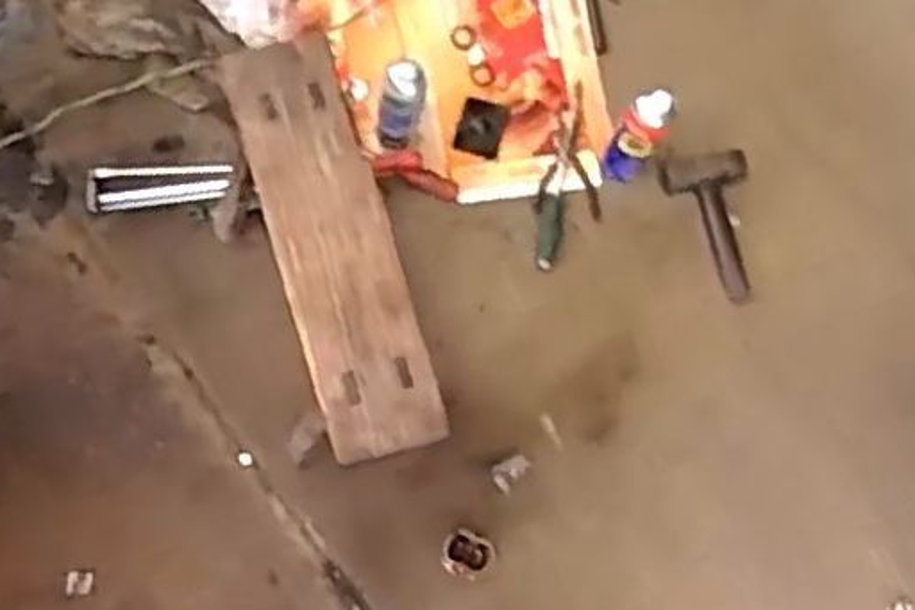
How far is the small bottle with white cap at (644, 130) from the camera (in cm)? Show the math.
Endpoints: (661, 88), (619, 183)
True size ≈ 14.8 cm
Apparent size = sqrt((661 - 619)^2 + (183 - 88)^2) = 104 px
Focal length ≈ 1040 px
Distance from the camera = focal length * true size / apparent size = 1040 * 14.8 / 104 = 148.0 cm
